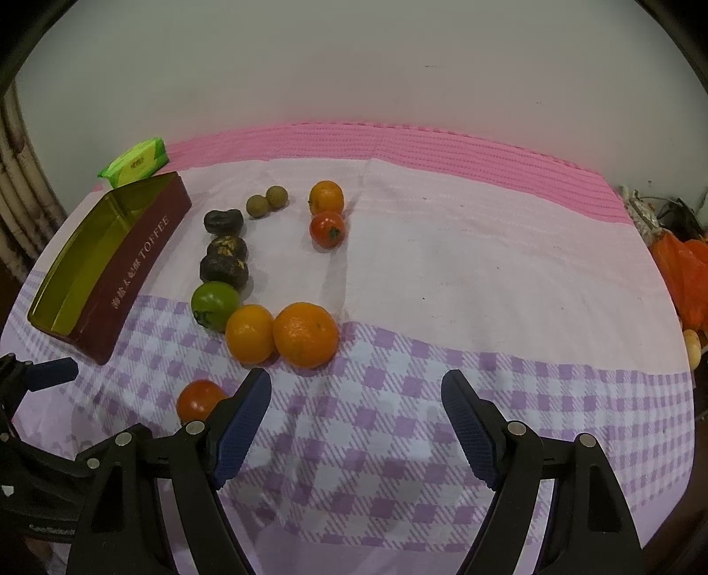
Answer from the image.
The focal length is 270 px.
> Is the green tomato @ x=216, y=305 or is the open maroon toffee tin @ x=133, y=261 the farther one from the camera?
the open maroon toffee tin
> Which one is closer up, the spot at pixel x=389, y=249 or the spot at pixel x=339, y=66?
the spot at pixel x=389, y=249
> Can you tell how far the spot at pixel x=343, y=381 is from the camera, in centimeters?
15.8cm
> From the camera's viewpoint, is the spot at pixel x=540, y=384 closer in than the spot at pixel x=401, y=250?
yes
> Depth check: is the spot at pixel x=377, y=511 in front of the spot at pixel x=552, y=369 from the camera's point of view?
yes
> What is the direct line distance between the green tomato @ x=216, y=305 and the open maroon toffee tin @ x=133, y=261, in centimeters?
13.5cm
> Taking depth into account, what's the distance between the spot at pixel x=377, y=511 and the spot at pixel x=552, y=369, in centimeters?
16.1cm
